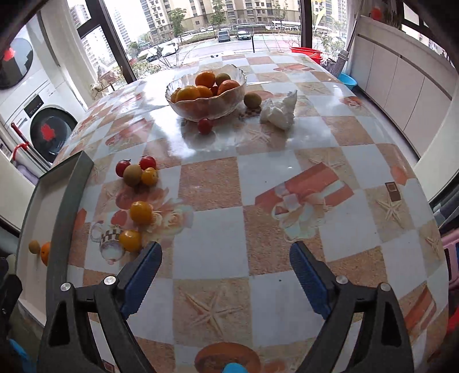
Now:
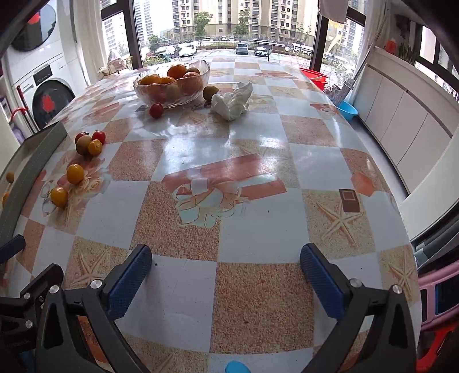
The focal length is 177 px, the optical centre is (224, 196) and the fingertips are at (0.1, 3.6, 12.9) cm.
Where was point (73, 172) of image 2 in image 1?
[140, 211]
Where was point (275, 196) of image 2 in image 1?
[348, 199]
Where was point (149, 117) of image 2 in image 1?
[197, 134]
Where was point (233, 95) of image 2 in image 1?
[282, 103]
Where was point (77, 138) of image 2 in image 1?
[121, 169]
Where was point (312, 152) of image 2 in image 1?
[359, 153]
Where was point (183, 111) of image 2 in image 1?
[231, 123]
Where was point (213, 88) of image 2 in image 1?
[254, 95]
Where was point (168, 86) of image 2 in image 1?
[212, 100]
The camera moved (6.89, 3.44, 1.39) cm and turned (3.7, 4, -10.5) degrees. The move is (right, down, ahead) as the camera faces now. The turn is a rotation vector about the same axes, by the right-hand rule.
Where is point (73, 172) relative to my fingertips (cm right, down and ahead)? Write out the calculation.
Same point in image 1: (140, 211)
Lens distortion: too large to triangulate
Depth ≈ 13.8 cm
Right of the camera ≈ -16.4 cm
Down from the camera ≈ -2.5 cm
Offset = (right, down, depth) - fingertips = (-16.4, -2.5, 13.8) - (0.1, 3.6, 12.9) = (-16.5, -6.1, 0.9) cm
Between the fingers? no
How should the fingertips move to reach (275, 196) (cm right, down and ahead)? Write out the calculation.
Same point in image 1: (348, 199)
Lens distortion: too large to triangulate
Depth ≈ 13.8 cm
Right of the camera = (x - centre x) · depth / focal length = (275 - 224) · 13.8 / 177 = 4.0 cm
Down from the camera = (y - centre y) · depth / focal length = (196 - 196) · 13.8 / 177 = 0.0 cm
Offset = (right, down, depth) - fingertips = (4.0, 0.0, 13.8) - (0.1, 3.6, 12.9) = (3.9, -3.6, 0.9) cm
Between the fingers? no
